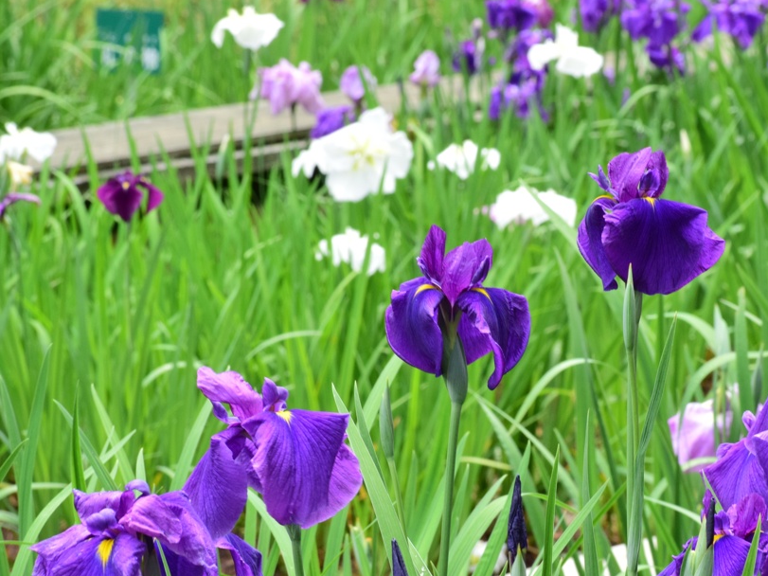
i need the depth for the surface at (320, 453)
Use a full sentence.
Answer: The surface at (320, 453) has a depth from the camera of 1090mm.
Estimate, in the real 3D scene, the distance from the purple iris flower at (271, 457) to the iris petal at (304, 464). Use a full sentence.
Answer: The distance separating the purple iris flower at (271, 457) and the iris petal at (304, 464) is roughly 24mm.
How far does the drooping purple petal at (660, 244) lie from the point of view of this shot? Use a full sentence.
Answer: The drooping purple petal at (660, 244) has a depth from the camera of 1144mm.
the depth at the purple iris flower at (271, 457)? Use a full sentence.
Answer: The purple iris flower at (271, 457) has a depth from the camera of 1076mm.
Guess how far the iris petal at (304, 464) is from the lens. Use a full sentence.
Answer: In camera coordinates, the iris petal at (304, 464) has a depth of 1083mm.
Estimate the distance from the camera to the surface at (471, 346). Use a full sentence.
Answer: From where the picture was taken, the surface at (471, 346) is about 1129mm away.
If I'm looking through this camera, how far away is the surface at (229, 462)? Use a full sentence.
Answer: From the lens, the surface at (229, 462) is about 1093mm away.
